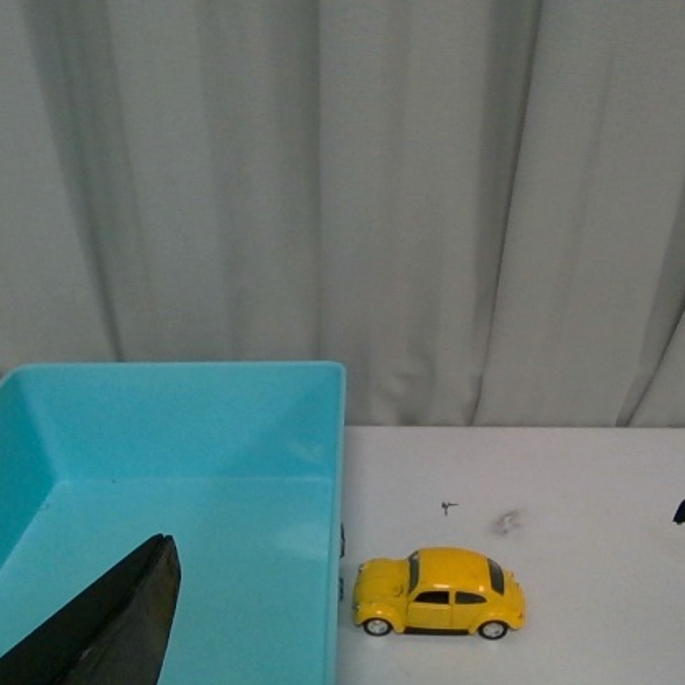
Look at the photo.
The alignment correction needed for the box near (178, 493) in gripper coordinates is 15.8 cm to the left and 24.4 cm down.
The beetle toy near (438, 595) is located 29.7 cm from the end effector's fingertips.
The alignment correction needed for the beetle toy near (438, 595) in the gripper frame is 3.0 cm to the right and 22.0 cm down.
